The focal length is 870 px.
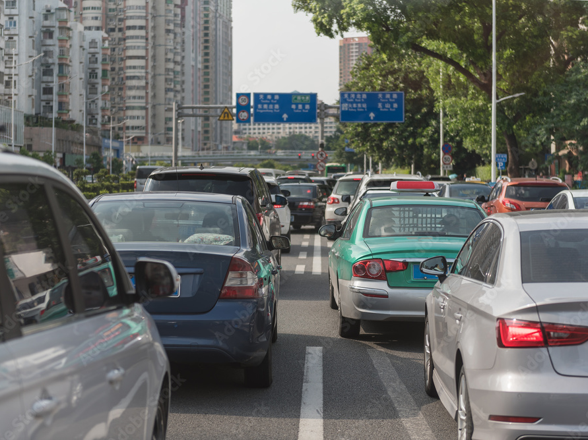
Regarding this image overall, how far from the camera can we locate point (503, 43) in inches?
1465

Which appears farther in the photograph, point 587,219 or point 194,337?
point 194,337

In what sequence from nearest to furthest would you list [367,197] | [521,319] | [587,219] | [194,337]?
[521,319]
[587,219]
[194,337]
[367,197]

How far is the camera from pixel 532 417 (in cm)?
385

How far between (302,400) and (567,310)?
8.90ft

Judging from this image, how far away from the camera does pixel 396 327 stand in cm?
963

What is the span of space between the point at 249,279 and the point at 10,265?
11.8 ft

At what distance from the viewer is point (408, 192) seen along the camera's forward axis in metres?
14.3

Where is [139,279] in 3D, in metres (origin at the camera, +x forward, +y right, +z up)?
(3.48, -0.62, -0.24)

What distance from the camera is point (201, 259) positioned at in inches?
234

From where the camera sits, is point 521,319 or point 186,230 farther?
point 186,230

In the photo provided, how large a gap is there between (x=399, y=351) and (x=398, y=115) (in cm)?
4457

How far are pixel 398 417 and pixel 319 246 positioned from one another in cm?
1574

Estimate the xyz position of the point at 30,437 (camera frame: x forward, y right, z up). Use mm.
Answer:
(2159, -659, -545)

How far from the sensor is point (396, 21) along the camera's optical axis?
34.2 metres

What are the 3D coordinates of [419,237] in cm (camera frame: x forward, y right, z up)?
(859, 124, -17)

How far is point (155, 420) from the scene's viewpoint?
137 inches

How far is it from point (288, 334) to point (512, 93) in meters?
32.4

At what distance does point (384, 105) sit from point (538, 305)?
4848cm

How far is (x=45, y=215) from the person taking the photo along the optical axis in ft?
9.19

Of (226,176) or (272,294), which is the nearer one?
(272,294)

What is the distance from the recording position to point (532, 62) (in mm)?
37420

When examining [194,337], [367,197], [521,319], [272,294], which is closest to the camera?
[521,319]
